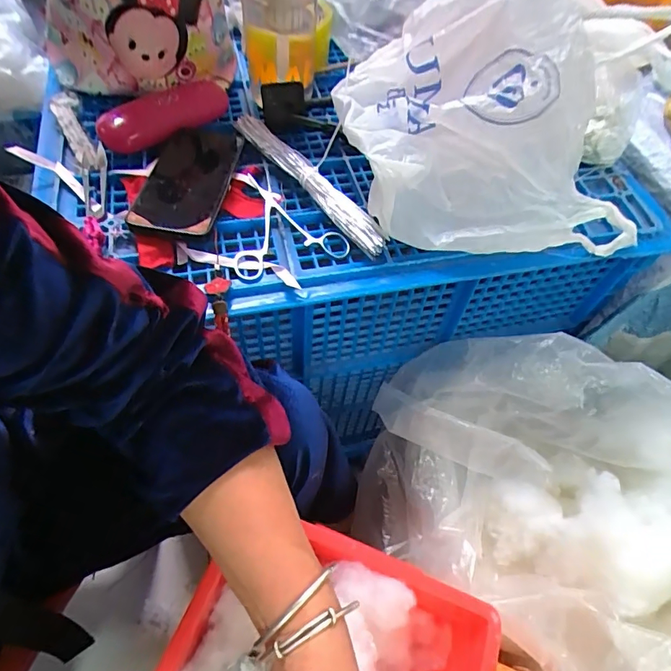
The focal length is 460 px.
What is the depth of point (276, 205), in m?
0.454
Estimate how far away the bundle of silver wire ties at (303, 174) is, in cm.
49.0
